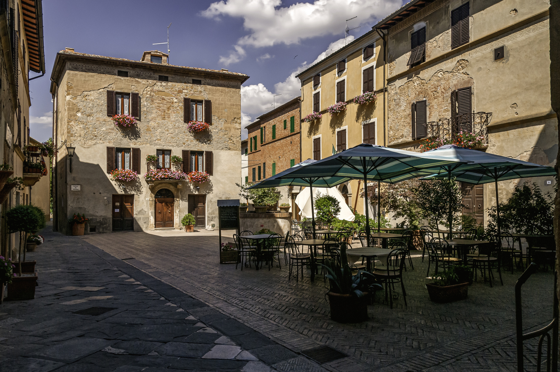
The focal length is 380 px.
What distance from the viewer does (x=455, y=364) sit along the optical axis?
143 inches

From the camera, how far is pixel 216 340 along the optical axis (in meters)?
4.32

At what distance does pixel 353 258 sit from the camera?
240 inches

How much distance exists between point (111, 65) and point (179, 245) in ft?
41.6

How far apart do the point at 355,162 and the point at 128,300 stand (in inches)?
188

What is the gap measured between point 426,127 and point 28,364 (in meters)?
15.3

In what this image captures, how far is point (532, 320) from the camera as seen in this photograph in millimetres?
4852

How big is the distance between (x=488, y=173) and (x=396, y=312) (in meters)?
6.10

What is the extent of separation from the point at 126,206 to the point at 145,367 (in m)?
19.0

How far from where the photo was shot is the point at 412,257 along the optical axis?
11055 millimetres

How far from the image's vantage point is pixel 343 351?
3986 millimetres

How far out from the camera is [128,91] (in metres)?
21.6

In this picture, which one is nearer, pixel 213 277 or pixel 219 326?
pixel 219 326

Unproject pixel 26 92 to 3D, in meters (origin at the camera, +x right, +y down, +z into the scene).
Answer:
(-9.92, -3.65, 14.84)

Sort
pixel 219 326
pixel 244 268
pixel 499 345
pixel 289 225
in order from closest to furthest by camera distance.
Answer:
pixel 499 345 < pixel 219 326 < pixel 244 268 < pixel 289 225

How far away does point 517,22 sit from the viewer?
12430mm

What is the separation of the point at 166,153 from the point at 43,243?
850cm

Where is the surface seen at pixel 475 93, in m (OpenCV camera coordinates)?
(7.18, -3.39, 13.93)

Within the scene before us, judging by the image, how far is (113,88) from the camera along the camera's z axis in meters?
21.2

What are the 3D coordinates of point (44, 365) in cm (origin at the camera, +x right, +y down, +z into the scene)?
(-224, 171, 361)

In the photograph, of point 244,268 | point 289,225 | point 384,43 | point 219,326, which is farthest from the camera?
point 384,43

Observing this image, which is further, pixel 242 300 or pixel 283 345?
pixel 242 300

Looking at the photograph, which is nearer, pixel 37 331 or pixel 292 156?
pixel 37 331
